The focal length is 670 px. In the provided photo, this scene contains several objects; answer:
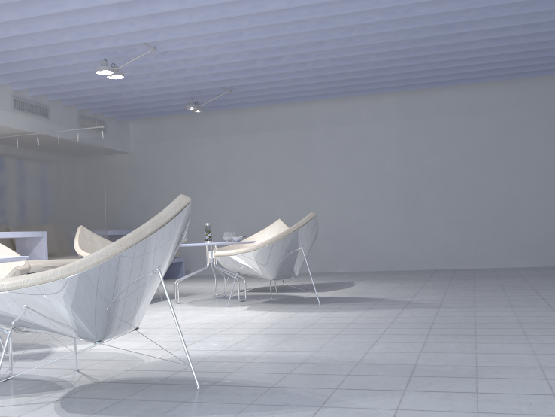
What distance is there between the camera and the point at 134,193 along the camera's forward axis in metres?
10.7

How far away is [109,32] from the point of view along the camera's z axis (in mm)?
6024

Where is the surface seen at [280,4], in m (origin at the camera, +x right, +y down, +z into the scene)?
(0.02, -1.68, 5.58)

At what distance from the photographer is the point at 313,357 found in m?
3.13

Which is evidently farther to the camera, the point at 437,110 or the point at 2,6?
the point at 437,110

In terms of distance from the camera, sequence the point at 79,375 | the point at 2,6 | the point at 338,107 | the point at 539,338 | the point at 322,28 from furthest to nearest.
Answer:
the point at 338,107
the point at 322,28
the point at 2,6
the point at 539,338
the point at 79,375

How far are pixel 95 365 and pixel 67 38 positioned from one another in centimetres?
394

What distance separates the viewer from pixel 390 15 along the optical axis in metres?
6.02

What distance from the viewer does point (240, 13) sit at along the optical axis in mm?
5676

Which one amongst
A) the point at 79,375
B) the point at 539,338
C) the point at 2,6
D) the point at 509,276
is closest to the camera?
the point at 79,375

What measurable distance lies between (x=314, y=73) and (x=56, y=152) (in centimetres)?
330

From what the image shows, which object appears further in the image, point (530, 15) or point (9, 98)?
point (9, 98)

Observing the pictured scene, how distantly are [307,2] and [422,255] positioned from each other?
488 cm

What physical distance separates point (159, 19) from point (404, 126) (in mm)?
4645

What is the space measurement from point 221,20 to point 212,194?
177 inches

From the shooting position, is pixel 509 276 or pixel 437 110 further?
pixel 437 110

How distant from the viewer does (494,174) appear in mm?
9174

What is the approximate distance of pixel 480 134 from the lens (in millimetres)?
9232

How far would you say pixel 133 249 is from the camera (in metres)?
2.38

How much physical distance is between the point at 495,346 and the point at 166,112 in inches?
302

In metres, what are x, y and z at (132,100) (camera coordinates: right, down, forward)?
(-1.97, -1.47, 9.07)

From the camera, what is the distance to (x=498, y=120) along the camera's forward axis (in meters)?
9.18

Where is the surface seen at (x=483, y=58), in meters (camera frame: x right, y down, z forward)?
(2.37, -1.73, 7.81)
